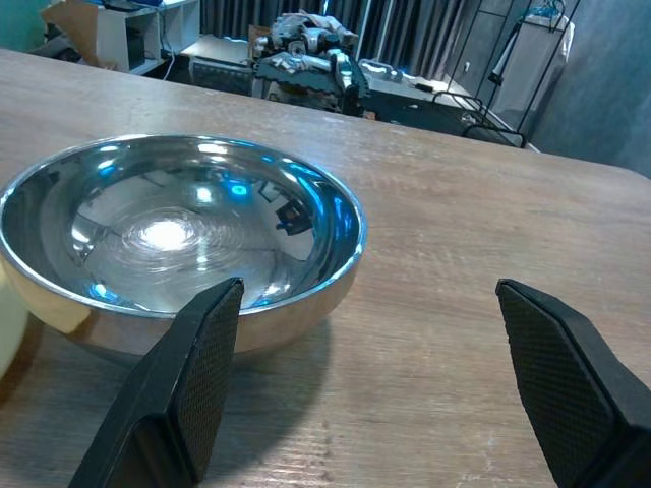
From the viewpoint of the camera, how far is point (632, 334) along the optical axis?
301mm

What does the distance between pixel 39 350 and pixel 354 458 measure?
0.513ft

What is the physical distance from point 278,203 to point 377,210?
15.0 centimetres

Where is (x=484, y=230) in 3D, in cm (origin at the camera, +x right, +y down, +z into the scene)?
(15.2, -0.7, 39.5)

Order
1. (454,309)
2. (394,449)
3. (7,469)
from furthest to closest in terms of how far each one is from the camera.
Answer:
(454,309), (394,449), (7,469)

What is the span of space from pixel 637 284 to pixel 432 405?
10.60 inches

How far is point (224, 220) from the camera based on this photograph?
9.91 inches

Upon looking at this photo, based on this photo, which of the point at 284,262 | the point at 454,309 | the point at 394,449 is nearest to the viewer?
the point at 394,449

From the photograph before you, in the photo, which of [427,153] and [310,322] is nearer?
[310,322]

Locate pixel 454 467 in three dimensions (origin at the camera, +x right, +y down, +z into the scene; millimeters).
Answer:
(60, 108, 191)

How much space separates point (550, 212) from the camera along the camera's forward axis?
46.1 centimetres

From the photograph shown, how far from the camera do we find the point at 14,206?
17.6 centimetres

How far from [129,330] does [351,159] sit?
0.367 m

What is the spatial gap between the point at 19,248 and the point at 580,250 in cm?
43.7

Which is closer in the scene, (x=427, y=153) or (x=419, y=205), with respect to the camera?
(x=419, y=205)

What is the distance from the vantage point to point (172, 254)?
9.13 inches

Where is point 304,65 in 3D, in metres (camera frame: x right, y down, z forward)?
(-0.089, -0.678, 1.610)

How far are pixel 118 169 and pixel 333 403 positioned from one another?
0.572 ft

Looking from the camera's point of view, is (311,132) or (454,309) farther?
(311,132)

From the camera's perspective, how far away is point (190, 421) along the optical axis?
0.069 meters

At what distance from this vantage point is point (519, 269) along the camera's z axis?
0.347 meters

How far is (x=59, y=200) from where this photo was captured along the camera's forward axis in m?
0.204

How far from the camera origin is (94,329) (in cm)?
14.0
